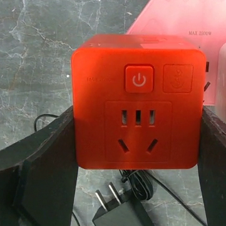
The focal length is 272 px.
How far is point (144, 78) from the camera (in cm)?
11.7
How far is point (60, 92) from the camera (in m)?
0.237
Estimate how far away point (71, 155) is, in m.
0.118
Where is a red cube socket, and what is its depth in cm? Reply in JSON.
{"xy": [137, 102], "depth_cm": 12.0}
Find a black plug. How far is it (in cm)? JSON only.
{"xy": [118, 211], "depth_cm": 20.4}
